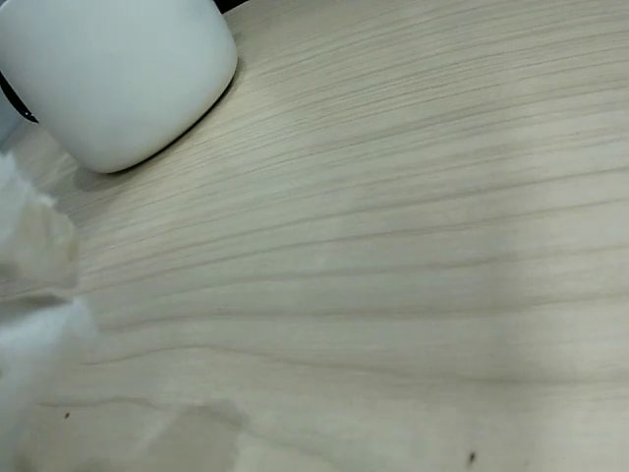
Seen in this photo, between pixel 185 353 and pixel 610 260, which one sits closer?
pixel 610 260

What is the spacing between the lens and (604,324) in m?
0.069

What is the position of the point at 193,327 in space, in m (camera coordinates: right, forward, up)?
(-0.029, 0.109, -0.015)

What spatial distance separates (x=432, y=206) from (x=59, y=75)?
0.115 metres

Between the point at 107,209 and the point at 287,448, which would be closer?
the point at 287,448

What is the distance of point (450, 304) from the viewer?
0.084 m

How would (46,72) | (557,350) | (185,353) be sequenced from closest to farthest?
(557,350), (185,353), (46,72)

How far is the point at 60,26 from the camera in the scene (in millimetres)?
132

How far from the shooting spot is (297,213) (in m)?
0.118

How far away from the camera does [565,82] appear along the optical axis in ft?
0.347

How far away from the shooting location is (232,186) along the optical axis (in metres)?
0.138

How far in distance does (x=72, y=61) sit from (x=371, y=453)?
13.3 centimetres

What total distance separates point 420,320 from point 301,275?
28mm

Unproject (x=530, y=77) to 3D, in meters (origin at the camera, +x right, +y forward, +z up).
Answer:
(0.039, 0.112, 0.036)

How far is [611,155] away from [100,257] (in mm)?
130

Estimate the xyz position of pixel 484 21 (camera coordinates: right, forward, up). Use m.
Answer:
(0.037, 0.138, 0.060)

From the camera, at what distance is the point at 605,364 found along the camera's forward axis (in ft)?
0.213

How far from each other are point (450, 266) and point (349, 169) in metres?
0.039

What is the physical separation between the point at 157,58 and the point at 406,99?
0.253 ft

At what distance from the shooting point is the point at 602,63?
104 mm

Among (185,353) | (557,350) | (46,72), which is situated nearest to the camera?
(557,350)

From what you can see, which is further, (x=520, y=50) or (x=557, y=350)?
(x=520, y=50)

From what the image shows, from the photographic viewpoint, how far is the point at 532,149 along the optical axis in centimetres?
9.7
